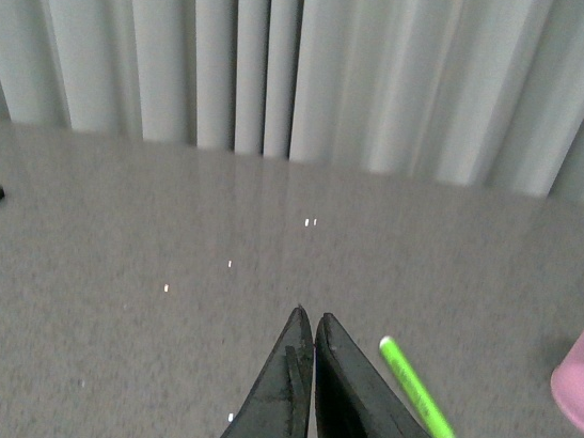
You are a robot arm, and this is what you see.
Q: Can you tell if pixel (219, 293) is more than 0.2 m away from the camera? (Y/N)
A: Y
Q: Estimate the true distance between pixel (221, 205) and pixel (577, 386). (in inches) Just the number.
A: 17.1
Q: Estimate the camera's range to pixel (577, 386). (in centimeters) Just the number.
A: 34.5
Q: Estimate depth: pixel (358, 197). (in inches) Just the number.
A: 25.1
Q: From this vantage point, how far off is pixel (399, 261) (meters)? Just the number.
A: 0.508
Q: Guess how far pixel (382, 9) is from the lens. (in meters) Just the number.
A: 0.620
